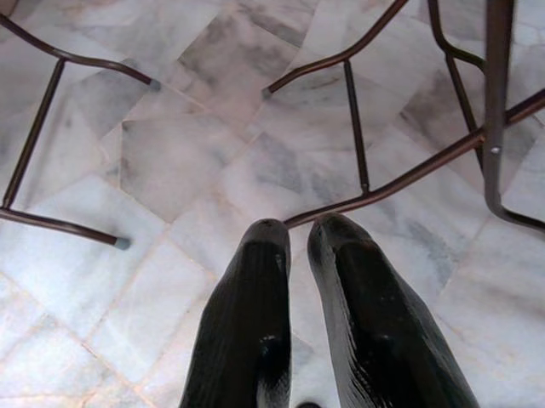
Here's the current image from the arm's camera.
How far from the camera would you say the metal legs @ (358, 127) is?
~72 cm
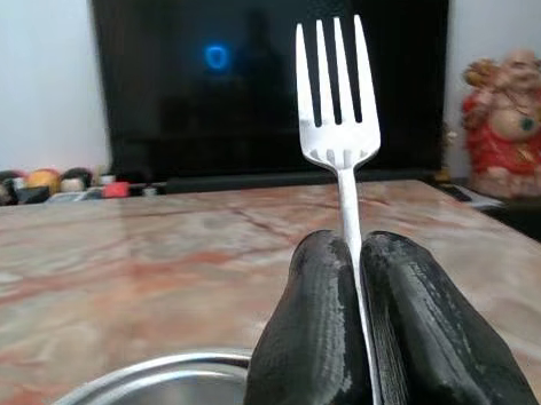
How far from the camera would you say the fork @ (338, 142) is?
~13 cm
